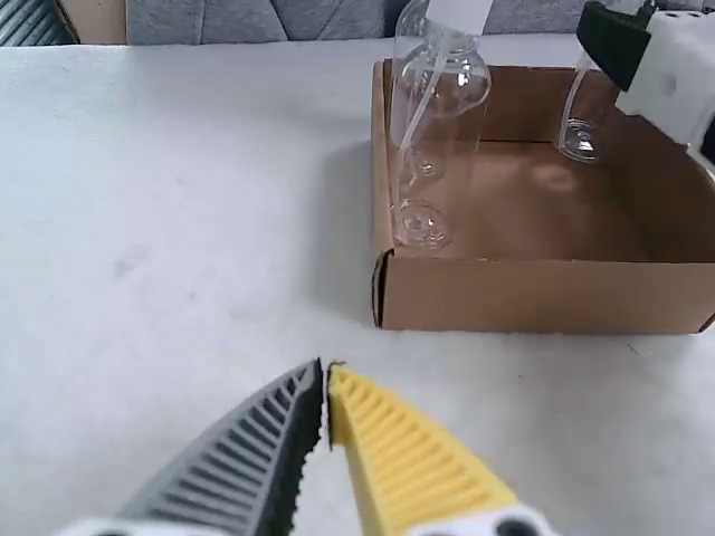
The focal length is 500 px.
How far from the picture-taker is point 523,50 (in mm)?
487

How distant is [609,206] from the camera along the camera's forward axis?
35.0 cm

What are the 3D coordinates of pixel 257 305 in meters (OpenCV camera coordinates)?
(-0.056, 0.020, 0.278)

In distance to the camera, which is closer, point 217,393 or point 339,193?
point 217,393

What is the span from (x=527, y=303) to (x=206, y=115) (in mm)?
293

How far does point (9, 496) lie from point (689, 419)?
305 millimetres

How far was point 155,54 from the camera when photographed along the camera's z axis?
0.47 metres

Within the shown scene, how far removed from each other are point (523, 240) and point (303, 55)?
11.29 inches

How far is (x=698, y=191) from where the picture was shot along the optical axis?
271mm

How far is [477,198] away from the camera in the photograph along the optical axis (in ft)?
1.16

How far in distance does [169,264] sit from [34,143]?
176 millimetres

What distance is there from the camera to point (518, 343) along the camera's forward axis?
260 mm

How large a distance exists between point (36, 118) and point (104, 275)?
0.19 m

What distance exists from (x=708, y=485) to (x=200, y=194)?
0.32 metres

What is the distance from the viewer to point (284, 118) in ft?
1.33

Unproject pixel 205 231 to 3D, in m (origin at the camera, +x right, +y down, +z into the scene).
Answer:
(-0.097, -0.023, 0.317)

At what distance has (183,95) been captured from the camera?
1.384ft

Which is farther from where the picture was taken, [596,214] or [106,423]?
[596,214]

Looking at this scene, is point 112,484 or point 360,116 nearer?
point 112,484

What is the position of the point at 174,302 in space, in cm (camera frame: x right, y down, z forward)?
(-10.2, 1.8, 27.9)

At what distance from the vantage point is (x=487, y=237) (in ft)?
1.07
